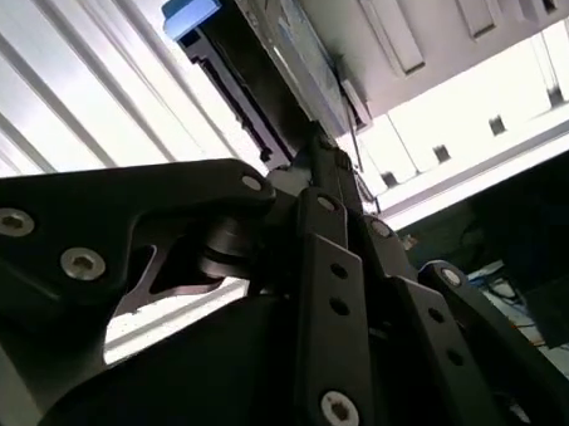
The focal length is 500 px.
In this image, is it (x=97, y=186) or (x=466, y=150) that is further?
(x=466, y=150)

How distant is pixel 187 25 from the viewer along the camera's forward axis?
5.25 inches

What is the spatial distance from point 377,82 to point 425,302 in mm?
227

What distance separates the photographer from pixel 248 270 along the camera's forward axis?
0.367ft

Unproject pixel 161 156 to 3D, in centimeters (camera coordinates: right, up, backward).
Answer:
(-8.4, 3.9, -34.0)

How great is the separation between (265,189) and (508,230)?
1.221 meters

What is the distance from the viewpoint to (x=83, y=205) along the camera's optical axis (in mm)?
85

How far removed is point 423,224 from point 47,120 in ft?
3.817

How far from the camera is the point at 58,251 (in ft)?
0.244

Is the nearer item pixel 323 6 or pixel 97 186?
pixel 97 186

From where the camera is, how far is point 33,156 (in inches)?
13.36

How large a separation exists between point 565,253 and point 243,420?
1.137 meters

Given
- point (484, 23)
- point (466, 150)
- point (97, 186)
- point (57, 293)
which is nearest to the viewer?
point (57, 293)

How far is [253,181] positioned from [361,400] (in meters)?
0.059

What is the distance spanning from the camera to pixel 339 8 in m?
0.276

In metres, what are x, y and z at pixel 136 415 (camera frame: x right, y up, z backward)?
(-0.018, -0.025, -0.061)

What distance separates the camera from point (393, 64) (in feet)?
0.941

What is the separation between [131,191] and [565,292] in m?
1.102

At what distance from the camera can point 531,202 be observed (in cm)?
122.2

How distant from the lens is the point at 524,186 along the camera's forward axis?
1.269 meters

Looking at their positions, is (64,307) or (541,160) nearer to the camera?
(64,307)

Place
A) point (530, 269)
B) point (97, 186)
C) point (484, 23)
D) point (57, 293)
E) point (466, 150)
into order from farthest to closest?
point (530, 269), point (466, 150), point (484, 23), point (97, 186), point (57, 293)

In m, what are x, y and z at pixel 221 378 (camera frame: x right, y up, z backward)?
(-0.009, -0.024, -0.071)
